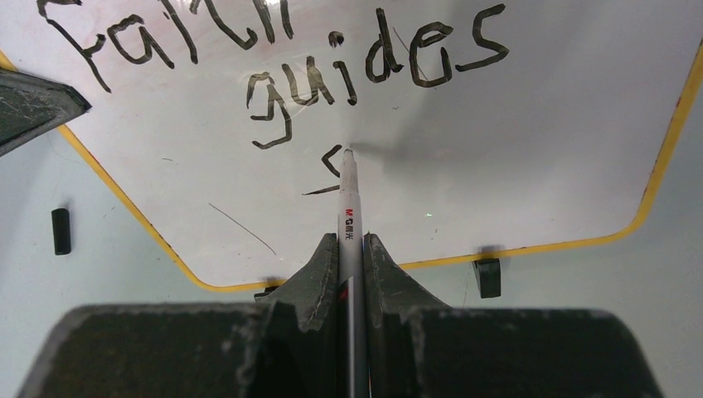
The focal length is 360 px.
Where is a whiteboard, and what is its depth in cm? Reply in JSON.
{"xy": [496, 103], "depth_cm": 16.0}
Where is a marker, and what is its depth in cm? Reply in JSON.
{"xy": [350, 232], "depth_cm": 13.3}
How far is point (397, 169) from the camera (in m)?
0.187
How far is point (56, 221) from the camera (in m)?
0.322
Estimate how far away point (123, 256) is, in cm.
31.0
